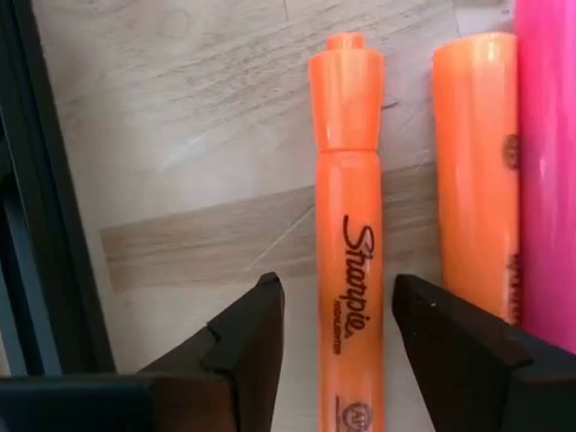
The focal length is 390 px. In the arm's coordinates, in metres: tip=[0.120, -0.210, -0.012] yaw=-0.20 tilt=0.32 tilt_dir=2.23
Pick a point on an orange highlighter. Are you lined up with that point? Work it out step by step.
Orange highlighter: at (348, 228)
Going straight down, the gripper lands at: (338, 288)
Error right in the picture ≈ 0.004 m
Error up in the picture ≈ 0.019 m
Picture right, in the arm's axes = (cos(yaw), sin(yaw)) = (cos(-0.20), sin(-0.20)) = (0.980, -0.199)
Picture up, in the arm's axes = (-sin(yaw), cos(yaw)) = (0.199, 0.980)
Move = error right × picture right + error up × picture up = 0.004 × (0.980, -0.199) + 0.019 × (0.199, 0.980) = (0.008, 0.018) m
Goal = tip + move = (0.120, -0.210) + (0.008, 0.018) = (0.128, -0.192) m
Length of the move = √(0.008² + 0.018²) = 0.01970 m
Lined up (within 0.02 m)? 0.01970 < 0.02, so yes
